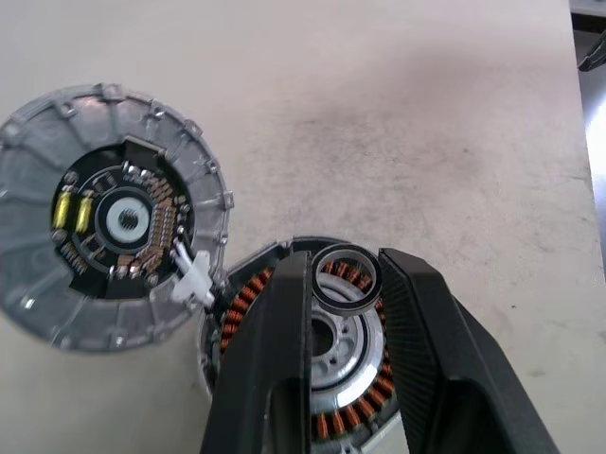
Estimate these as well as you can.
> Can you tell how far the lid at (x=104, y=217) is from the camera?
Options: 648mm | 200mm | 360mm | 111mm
111mm
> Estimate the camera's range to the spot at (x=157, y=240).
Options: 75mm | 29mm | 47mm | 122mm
122mm
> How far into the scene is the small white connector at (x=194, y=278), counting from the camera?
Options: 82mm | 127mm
127mm
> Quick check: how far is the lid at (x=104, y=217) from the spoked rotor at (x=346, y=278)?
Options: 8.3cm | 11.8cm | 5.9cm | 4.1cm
8.3cm
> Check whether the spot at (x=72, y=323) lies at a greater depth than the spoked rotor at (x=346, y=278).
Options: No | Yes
No
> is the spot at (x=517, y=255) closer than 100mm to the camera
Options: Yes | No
No
